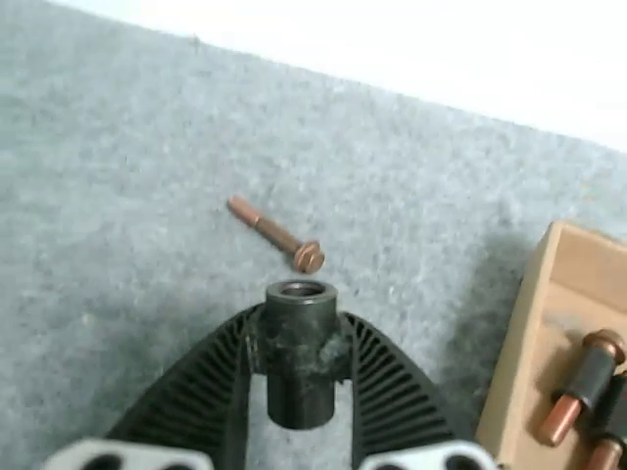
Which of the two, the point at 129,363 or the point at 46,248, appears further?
the point at 46,248

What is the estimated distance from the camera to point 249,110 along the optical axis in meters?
0.362

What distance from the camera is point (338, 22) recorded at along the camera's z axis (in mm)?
399

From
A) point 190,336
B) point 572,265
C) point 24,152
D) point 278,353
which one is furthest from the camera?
point 24,152

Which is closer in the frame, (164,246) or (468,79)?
(164,246)

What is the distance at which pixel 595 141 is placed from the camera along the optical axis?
41.3cm

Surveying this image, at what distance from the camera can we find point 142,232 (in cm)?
25.1

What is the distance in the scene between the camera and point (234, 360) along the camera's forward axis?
0.102 metres

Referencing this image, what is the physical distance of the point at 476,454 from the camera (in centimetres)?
7.5

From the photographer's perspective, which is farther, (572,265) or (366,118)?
(366,118)

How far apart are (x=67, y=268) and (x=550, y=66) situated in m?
0.396

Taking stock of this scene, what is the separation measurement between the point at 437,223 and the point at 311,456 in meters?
0.173

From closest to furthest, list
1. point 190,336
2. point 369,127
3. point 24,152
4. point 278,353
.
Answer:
point 278,353 < point 190,336 < point 24,152 < point 369,127

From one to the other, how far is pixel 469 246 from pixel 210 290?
0.538 ft

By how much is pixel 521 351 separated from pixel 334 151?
205 mm

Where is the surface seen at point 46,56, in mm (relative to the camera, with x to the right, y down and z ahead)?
(-236, -153, 375)

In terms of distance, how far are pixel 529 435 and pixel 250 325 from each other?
0.500 feet

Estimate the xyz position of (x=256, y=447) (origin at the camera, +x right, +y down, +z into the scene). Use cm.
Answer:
(-2.7, 8.5, 17.7)

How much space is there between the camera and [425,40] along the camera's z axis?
0.392 metres

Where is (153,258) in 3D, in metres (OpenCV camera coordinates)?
(-0.092, 0.012, 0.239)

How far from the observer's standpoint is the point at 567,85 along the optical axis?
0.389 meters

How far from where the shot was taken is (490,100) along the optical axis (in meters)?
0.411

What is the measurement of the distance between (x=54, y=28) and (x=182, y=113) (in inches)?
7.33
